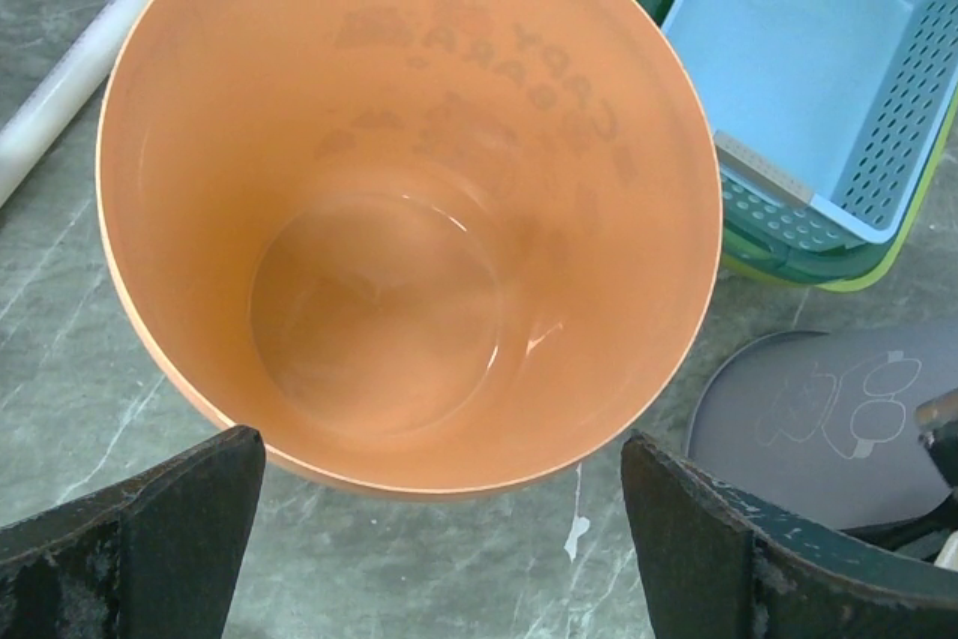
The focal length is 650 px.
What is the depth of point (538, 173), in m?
0.391
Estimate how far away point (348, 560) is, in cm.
44.8
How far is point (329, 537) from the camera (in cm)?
44.7
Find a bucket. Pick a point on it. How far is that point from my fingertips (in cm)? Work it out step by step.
Where the fingertips would meet: pixel (439, 440), depth ≈ 14.9 cm
Bucket: pixel (408, 176), depth ≈ 46.7 cm
Forward = object depth - fingertip depth = 46.7 - 14.9 = 31.8 cm
Right of the fingertips ≈ -3.5 cm
Down from the fingertips ≈ -15.3 cm
Total distance = √(forward² + right² + down²) = √(31.8² + (-3.5)² + (-15.3)²) = 35.5 cm
